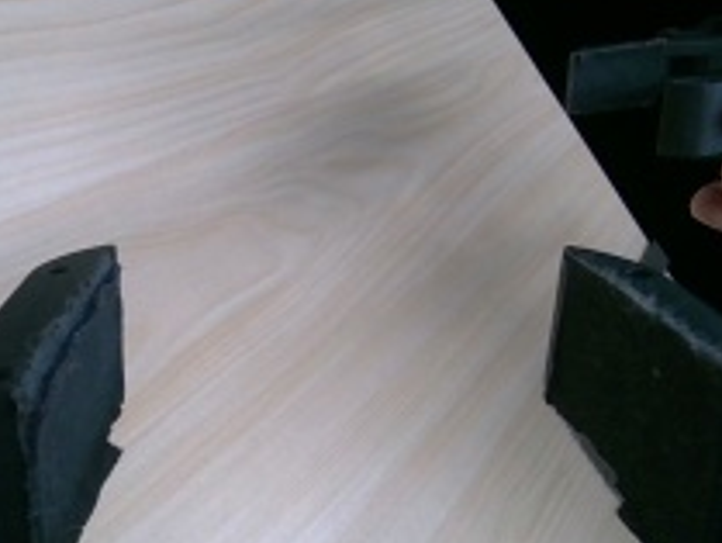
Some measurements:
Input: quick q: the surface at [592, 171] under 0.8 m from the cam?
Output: Yes.
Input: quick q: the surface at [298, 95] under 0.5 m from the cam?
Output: Yes.
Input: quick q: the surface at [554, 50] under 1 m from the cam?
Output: Yes.
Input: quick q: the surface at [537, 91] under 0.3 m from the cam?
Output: No.
